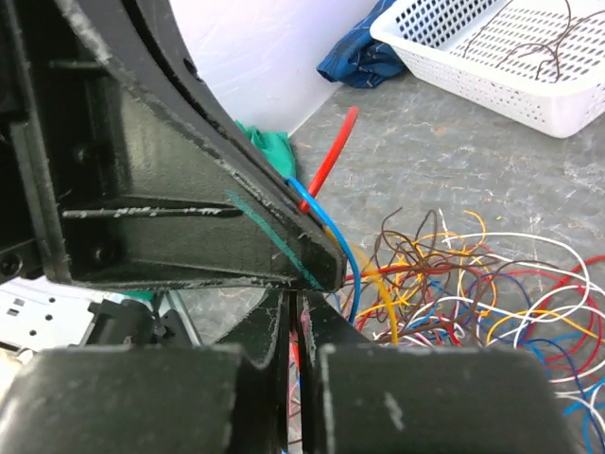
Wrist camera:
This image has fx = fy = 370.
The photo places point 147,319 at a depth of 42.2 cm.
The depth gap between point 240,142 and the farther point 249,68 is 55.7 cm.
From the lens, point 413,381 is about 3.2 cm away.
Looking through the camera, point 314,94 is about 74.9 cm away.
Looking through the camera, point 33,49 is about 8.8 cm away.
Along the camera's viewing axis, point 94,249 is 11.2 cm out.
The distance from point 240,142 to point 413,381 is 9.3 cm.
